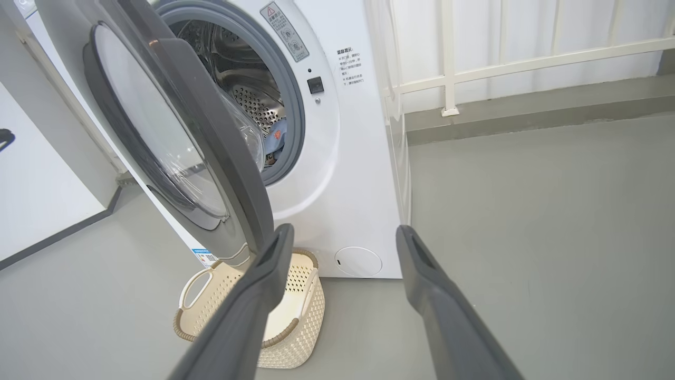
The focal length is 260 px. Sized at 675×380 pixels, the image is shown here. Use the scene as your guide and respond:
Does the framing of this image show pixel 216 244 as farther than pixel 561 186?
No

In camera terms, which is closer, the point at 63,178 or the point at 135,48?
the point at 135,48

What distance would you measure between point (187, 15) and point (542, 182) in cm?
89.0

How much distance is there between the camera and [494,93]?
39.56 inches

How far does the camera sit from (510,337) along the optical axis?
417mm

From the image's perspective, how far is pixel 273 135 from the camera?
515 millimetres

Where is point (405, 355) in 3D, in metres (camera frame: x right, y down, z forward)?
(0.120, 0.287, 0.438)

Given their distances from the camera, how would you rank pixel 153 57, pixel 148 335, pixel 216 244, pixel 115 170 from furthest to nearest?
pixel 115 170 > pixel 148 335 > pixel 216 244 > pixel 153 57

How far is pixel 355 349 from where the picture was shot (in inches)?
18.44

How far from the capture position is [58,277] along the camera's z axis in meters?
0.96

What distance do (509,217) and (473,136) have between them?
1.454ft

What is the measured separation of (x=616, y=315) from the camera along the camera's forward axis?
0.39 metres

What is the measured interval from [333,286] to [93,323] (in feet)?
2.34

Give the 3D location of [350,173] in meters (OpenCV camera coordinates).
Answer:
(0.024, -0.024, 0.423)

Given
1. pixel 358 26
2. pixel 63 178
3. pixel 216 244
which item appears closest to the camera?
pixel 358 26

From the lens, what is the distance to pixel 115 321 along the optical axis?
691mm

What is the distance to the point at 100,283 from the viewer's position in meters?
0.85

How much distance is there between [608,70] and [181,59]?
1.35m

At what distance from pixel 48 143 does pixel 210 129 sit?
4.695 ft

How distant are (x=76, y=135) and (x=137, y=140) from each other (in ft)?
3.83

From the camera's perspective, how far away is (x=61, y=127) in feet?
3.77

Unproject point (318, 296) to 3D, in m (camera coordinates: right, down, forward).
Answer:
(-0.032, 0.202, 0.483)

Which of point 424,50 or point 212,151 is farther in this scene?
point 424,50
